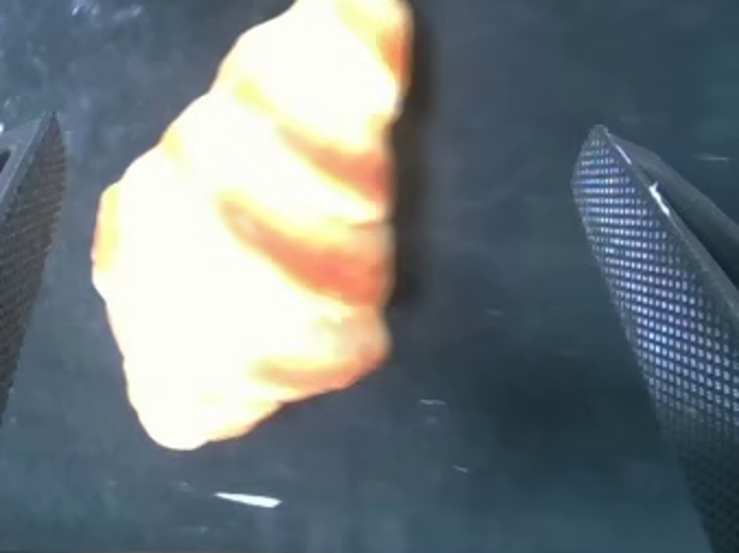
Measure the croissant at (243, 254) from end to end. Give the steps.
Physical size: about 11.1 cm
Edges: (230, 435), (260, 25)
Apparent size = sqrt((260 - 230)^2 + (435 - 25)^2) = 411 px
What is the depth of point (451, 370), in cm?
21.4
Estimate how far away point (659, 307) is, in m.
0.099
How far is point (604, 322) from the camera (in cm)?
19.8
